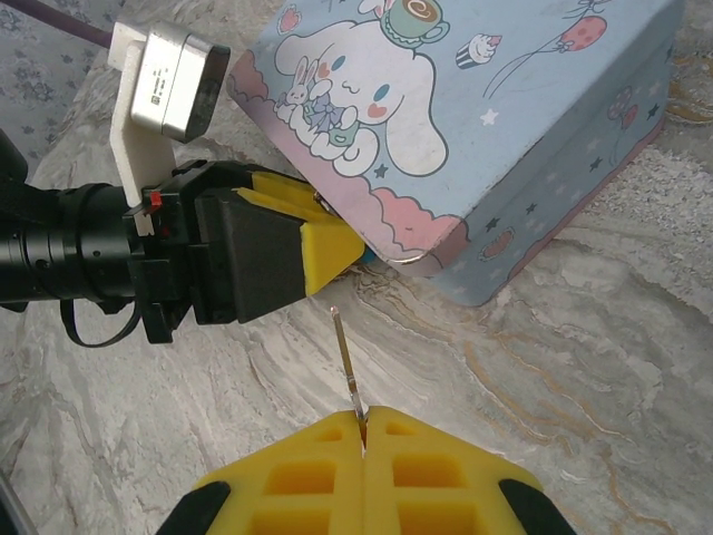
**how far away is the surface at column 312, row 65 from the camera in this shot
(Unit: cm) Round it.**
19 cm

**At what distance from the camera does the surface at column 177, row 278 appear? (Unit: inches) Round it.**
7 in

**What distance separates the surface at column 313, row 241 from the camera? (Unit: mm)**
183 mm

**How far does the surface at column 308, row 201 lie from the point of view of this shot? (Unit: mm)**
201 mm

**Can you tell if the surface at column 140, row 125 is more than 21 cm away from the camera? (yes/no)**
no

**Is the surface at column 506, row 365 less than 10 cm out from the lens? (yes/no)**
no

